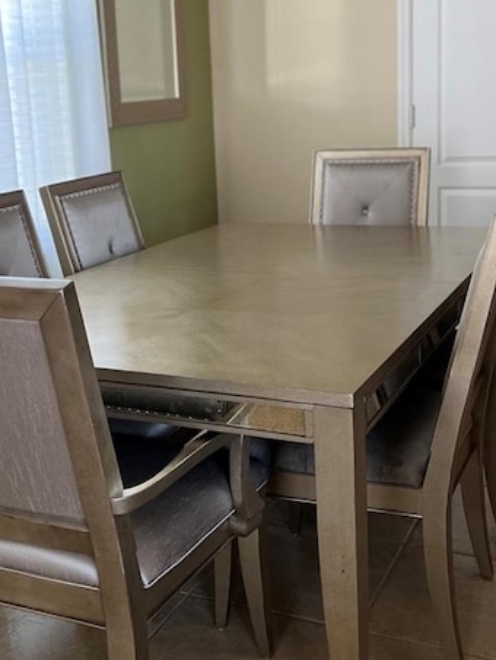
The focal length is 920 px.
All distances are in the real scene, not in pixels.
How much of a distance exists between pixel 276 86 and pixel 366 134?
0.52 meters

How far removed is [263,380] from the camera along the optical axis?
165 cm

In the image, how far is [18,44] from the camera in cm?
309

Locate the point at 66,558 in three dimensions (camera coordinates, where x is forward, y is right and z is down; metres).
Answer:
(1.57, -0.30, 0.38)

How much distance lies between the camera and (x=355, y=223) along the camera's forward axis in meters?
3.37

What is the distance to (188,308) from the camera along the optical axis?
86.2 inches

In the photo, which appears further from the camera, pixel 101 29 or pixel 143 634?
pixel 101 29

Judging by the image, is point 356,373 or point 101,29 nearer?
point 356,373

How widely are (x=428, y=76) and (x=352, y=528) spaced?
3.11 m

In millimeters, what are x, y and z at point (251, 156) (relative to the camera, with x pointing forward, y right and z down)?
(4697, 19, -893)

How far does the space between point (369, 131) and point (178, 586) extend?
315cm

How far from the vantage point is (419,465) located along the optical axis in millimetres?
1938

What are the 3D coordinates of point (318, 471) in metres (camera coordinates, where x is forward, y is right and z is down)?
(1.62, 0.12, 0.24)

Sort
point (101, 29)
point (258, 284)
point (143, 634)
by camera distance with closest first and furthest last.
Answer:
point (143, 634) < point (258, 284) < point (101, 29)

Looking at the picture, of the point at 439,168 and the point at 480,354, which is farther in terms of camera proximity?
the point at 439,168

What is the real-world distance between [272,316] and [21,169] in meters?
1.49

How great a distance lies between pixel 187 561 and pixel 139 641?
0.18m

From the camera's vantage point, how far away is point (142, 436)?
216 centimetres

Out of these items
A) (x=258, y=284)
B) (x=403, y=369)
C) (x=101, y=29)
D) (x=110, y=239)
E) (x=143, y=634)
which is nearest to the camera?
(x=143, y=634)

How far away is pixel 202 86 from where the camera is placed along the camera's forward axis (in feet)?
15.0

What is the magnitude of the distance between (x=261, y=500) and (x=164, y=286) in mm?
747

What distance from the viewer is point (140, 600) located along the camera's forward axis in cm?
156

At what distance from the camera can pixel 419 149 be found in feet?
10.7
